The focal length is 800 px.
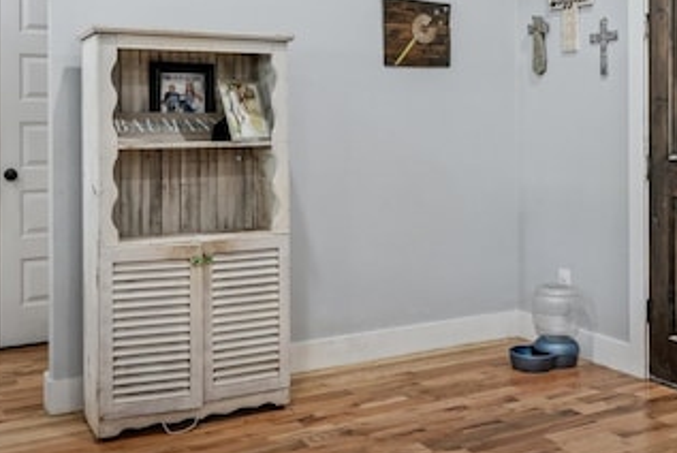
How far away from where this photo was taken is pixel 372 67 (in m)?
3.83

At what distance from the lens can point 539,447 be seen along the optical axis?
2.87m

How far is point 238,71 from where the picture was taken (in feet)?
11.3

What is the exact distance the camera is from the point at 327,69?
12.2 feet

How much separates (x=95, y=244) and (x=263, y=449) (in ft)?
3.10

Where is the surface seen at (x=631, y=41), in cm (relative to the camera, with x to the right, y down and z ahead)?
(129, -82, 348)

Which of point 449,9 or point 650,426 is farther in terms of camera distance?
point 449,9

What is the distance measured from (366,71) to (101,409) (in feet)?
6.22

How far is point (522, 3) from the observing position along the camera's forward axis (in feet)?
13.6

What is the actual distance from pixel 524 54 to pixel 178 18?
1.83 metres

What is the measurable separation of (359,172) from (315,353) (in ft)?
2.84

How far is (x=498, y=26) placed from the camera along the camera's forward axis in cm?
413

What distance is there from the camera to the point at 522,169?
425 cm

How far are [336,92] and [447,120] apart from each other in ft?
2.11

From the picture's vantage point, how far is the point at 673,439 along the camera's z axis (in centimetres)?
294

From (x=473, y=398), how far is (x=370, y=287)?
0.78 meters

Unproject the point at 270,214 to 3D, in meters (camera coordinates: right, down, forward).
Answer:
(-0.28, -0.05, 3.33)

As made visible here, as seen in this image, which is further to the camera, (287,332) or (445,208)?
(445,208)

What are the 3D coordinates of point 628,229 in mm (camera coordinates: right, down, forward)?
(1295, 10, 3602)

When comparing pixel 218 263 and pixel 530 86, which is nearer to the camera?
pixel 218 263

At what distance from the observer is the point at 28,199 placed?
424 cm
